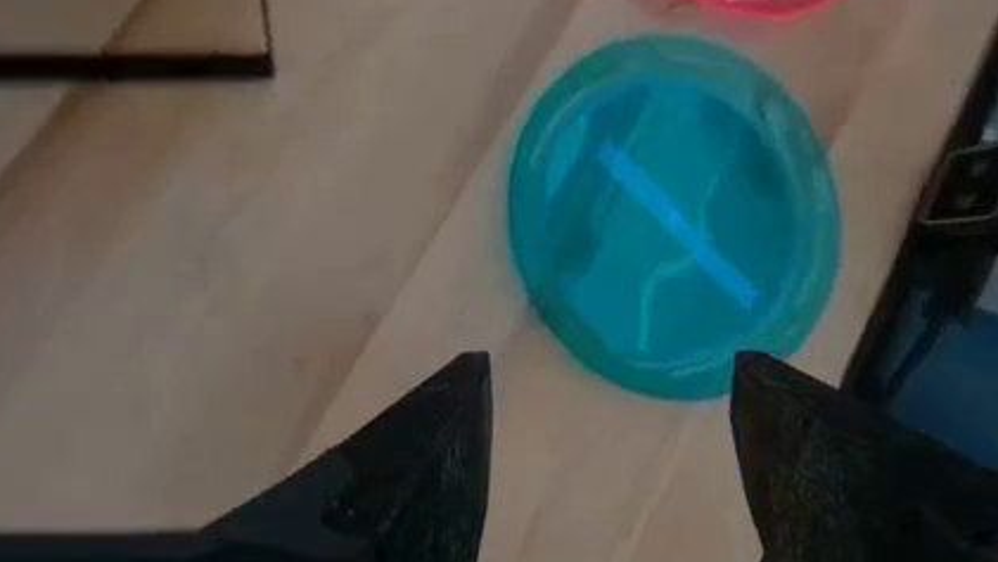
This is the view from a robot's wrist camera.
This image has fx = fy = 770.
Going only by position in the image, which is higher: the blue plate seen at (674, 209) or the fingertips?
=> The blue plate seen at (674, 209).
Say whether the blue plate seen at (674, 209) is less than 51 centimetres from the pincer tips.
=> Yes.
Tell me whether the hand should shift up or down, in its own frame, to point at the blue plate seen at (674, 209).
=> Down.
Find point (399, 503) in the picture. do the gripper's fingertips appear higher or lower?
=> Higher.
